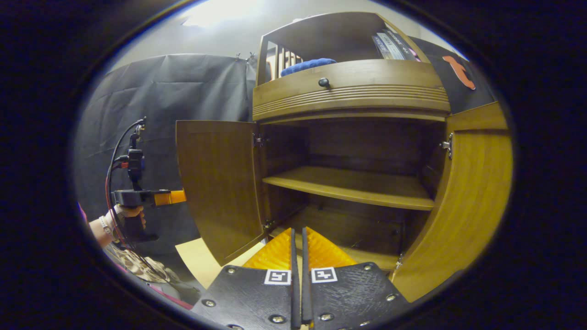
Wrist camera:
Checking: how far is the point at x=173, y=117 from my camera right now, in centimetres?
55.7 cm
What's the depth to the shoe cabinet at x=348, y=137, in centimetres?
54.5 cm
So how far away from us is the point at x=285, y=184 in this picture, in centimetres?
45.1 cm
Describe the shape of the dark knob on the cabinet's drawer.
small and round
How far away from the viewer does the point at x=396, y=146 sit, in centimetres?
43.6 cm
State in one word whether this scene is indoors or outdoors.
Indoors
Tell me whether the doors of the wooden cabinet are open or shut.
both open
